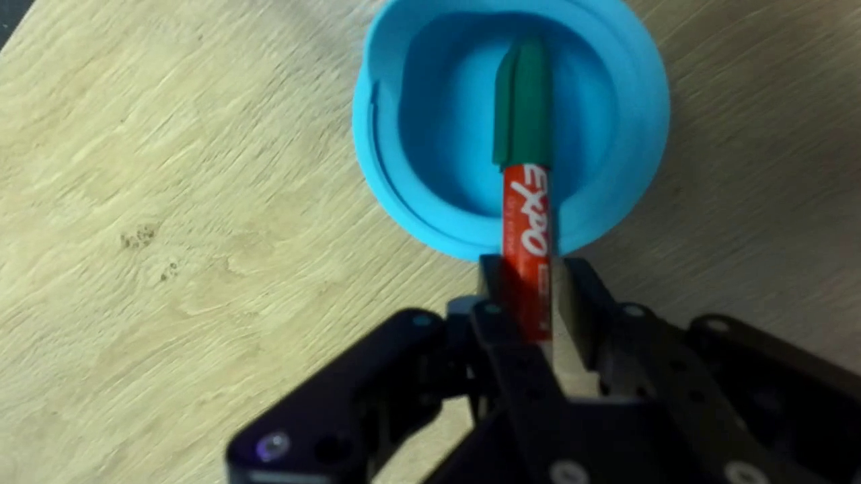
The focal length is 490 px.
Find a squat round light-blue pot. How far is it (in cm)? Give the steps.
Location: (438, 42)
Edges: (353, 130), (667, 130)
Size in the image = 667 − 353 = 314 px
Physical size ≈ 10.8 cm
Depth = focal length × physical size ÷ size in the image = 490 × 10.8 ÷ 314 = 16.9 cm
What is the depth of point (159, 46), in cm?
25.1
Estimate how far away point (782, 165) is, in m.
0.219
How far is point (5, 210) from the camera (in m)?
0.303
